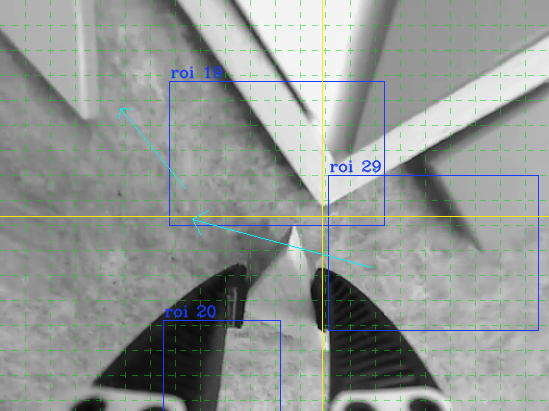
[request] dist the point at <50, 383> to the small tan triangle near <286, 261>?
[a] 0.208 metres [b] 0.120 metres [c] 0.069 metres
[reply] [b] 0.120 metres
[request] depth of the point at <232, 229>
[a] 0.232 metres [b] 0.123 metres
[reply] [b] 0.123 metres
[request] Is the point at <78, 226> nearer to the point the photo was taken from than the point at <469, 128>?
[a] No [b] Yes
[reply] [a] No
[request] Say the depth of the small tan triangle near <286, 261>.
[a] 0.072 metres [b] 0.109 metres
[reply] [b] 0.109 metres
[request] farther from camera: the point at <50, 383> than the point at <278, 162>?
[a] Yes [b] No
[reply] [a] Yes
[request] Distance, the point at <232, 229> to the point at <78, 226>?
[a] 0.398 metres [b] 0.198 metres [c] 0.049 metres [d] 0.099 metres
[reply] [c] 0.049 metres
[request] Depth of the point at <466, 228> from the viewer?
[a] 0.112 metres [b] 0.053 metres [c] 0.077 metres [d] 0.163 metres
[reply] [a] 0.112 metres
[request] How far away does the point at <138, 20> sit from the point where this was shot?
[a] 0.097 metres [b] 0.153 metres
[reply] [a] 0.097 metres
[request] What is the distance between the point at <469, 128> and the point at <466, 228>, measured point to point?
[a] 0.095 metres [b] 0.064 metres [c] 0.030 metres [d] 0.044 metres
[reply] [c] 0.030 metres
